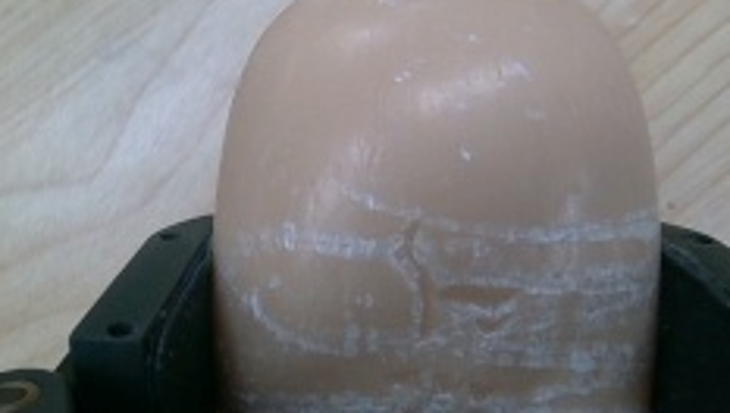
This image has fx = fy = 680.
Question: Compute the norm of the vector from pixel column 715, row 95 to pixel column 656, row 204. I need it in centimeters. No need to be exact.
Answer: 7 centimeters

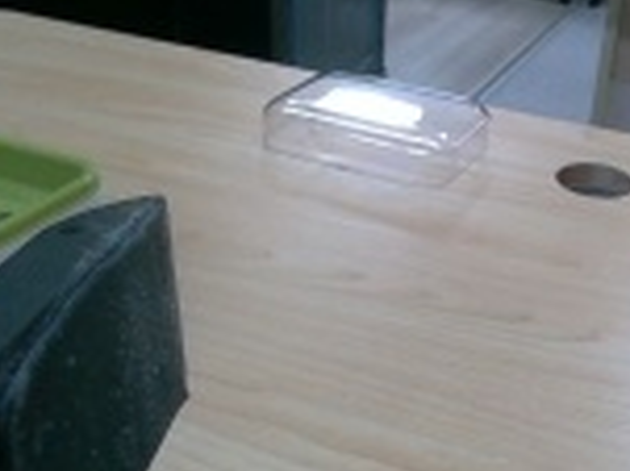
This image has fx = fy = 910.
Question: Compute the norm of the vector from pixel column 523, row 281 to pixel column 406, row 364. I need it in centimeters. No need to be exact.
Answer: 9 centimeters

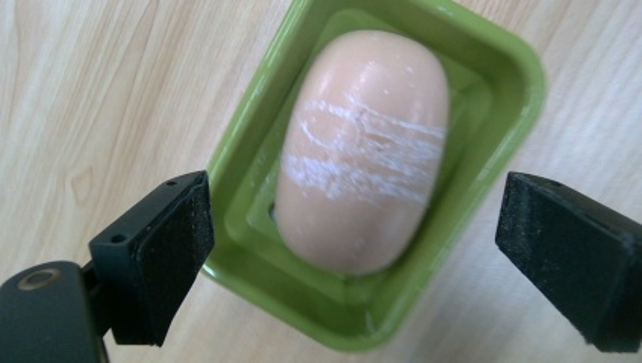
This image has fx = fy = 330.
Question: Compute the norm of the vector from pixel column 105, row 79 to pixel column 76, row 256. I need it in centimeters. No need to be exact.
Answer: 9 centimeters

